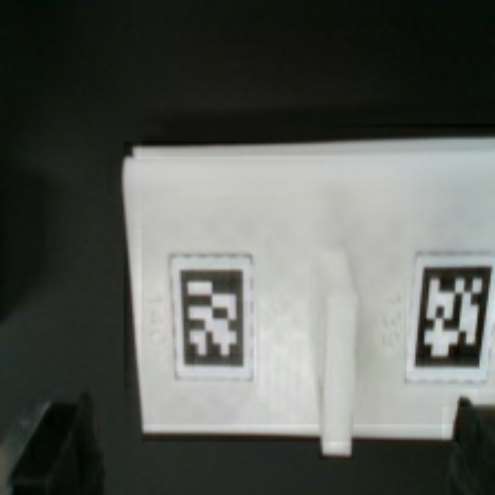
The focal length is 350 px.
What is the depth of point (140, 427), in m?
0.138
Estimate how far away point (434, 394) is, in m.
0.112
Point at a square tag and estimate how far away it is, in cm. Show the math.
Pixel: (213, 297)
Edge pixels: (175, 317), (253, 317)
Size in the image = 253 - 175 = 78 px
True size ≈ 2.5 cm
Depth = focal length · true size / size in the image = 350 · 2.5 / 78 = 11.2 cm
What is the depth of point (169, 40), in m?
0.107
